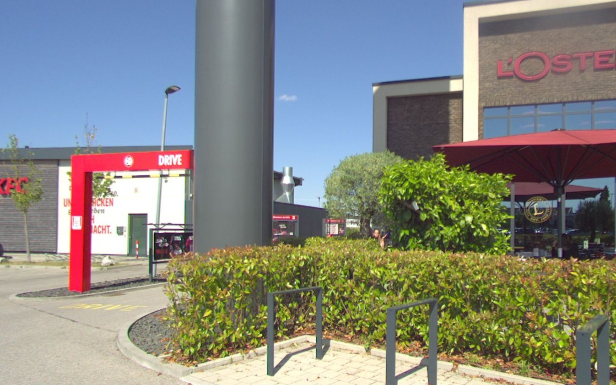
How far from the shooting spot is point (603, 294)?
3650 mm

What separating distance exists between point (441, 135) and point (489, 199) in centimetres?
1149

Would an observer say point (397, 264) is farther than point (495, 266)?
Yes

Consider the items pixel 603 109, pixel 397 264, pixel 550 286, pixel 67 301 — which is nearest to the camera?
pixel 550 286

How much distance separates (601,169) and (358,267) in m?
7.37

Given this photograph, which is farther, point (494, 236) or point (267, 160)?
point (267, 160)

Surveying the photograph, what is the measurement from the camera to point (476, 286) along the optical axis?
473 cm

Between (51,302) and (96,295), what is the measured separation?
94cm

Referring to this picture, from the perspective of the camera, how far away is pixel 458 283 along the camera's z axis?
481 cm

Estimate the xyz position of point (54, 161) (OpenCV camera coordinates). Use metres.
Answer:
(-14.65, -1.69, 28.18)

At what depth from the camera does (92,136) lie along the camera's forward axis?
21029 millimetres

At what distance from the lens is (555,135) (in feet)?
23.9

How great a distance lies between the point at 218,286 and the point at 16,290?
17.4ft

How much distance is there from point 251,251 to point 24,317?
5583 millimetres

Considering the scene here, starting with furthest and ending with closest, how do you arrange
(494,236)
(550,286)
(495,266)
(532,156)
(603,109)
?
(603,109) → (532,156) → (494,236) → (495,266) → (550,286)

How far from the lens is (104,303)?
1005cm

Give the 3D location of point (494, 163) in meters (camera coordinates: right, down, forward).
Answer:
(4.19, -0.64, 9.94)

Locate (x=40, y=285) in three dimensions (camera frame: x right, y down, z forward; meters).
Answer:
(-7.87, 2.71, 14.15)

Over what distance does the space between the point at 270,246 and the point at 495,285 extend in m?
2.80

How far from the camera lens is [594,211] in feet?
62.8

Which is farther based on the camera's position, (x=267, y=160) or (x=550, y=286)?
(x=267, y=160)

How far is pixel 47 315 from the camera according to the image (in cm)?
871

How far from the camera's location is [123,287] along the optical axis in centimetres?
1272
